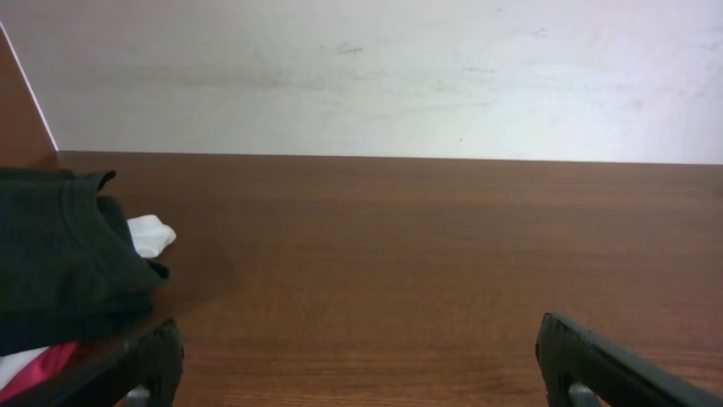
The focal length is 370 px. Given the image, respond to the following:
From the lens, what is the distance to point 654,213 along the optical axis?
1.569 ft

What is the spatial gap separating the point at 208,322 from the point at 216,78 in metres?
0.40

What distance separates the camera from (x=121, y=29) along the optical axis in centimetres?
53.3

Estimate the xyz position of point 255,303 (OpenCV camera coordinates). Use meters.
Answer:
(-0.097, 0.090, 0.333)

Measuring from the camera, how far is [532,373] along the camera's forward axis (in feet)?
0.90

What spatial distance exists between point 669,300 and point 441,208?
9.73 inches

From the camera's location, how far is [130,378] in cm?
7.4

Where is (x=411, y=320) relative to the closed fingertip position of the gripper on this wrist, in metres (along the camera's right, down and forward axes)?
(0.044, 0.067, 0.222)

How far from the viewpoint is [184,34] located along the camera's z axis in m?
0.54

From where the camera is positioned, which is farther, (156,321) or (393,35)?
(393,35)

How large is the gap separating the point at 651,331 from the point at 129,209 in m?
0.58

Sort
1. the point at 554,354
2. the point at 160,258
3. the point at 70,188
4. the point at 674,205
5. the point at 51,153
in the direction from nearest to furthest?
the point at 554,354
the point at 70,188
the point at 160,258
the point at 674,205
the point at 51,153

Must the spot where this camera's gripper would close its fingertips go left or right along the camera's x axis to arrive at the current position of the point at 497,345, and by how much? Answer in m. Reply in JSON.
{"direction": "right", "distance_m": 0.110}

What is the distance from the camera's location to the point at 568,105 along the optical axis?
57.2 cm

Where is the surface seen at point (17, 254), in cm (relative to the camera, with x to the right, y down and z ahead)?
(-23.5, 3.4, 24.8)

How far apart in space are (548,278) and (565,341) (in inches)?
12.57

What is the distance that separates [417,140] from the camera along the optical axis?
60.7 cm

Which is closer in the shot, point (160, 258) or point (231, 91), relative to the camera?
point (160, 258)

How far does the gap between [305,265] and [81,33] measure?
0.50 meters

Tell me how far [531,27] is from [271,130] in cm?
42.0

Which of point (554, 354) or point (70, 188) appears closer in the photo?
point (554, 354)

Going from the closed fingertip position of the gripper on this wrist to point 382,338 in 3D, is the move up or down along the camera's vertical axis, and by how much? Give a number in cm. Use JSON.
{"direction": "down", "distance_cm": 7.6}

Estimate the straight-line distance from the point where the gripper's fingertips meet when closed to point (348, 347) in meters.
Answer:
0.21

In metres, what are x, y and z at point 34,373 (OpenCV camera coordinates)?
(-0.227, 0.117, 0.251)

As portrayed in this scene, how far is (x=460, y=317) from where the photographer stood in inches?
12.63

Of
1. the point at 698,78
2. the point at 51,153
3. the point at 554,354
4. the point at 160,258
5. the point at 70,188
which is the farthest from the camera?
the point at 51,153

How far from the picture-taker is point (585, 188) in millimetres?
535
